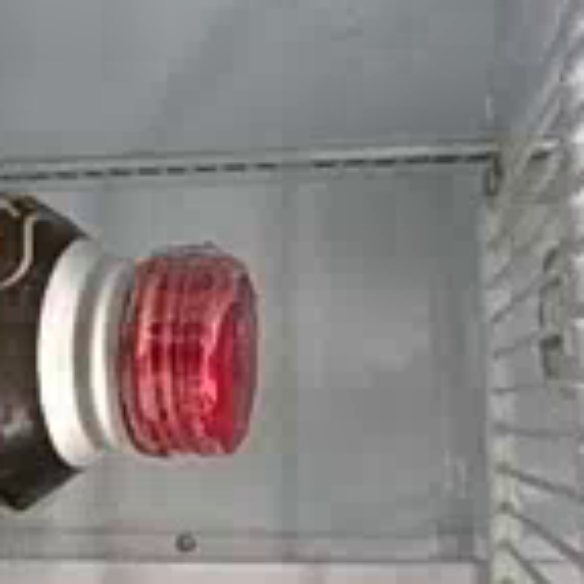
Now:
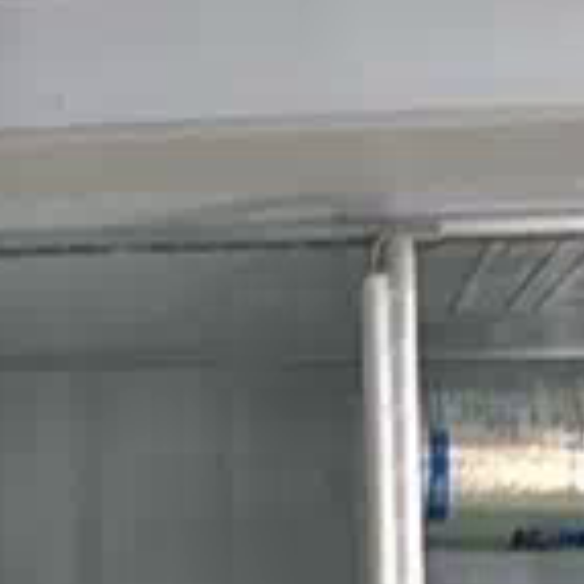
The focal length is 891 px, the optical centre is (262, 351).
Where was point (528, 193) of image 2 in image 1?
out of view
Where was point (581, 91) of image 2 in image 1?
out of view
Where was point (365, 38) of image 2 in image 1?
out of view
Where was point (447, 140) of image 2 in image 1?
out of view
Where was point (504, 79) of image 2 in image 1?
out of view
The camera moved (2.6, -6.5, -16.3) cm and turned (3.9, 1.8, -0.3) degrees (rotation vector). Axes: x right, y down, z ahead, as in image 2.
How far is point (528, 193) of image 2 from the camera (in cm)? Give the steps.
Match in image 1: out of view, so can't triangulate
Depth by eye ≈ 27.2 cm
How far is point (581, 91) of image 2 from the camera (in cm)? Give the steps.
Match in image 1: out of view, so can't triangulate
Depth by eye ≈ 21.8 cm
